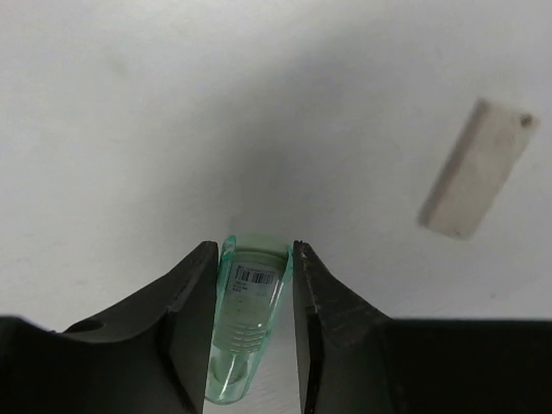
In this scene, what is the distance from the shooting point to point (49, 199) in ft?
0.547

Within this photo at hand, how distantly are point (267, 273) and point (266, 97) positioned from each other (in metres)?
0.065

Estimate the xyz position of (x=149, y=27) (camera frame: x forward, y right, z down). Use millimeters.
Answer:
(140, -44, -63)

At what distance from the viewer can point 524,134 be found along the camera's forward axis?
15.0 cm

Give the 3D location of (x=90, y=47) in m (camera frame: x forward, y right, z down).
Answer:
(0.142, -0.066, -0.057)

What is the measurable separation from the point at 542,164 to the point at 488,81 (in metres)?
0.045

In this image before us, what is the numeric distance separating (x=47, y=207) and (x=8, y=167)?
0.021 m

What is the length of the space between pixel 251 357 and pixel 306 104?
0.099m

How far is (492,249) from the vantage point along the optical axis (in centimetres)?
18.4

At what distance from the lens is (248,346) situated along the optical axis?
6.01 inches

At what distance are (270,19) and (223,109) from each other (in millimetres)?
36

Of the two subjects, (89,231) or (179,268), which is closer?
(179,268)

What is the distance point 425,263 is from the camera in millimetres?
186

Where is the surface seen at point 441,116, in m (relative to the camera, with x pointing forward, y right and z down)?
(0.157, 0.064, -0.035)

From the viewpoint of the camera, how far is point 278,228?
0.577ft

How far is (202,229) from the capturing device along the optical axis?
0.574 ft

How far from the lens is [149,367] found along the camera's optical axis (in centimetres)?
6.3

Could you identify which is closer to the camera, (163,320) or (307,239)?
(163,320)

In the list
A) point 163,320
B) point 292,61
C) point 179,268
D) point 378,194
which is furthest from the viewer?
point 378,194

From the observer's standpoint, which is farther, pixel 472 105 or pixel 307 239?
pixel 307 239

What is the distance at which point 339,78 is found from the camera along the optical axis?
5.89 inches

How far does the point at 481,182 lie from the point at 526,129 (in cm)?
2.4

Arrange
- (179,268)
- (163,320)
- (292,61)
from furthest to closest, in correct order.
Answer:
(292,61) → (179,268) → (163,320)
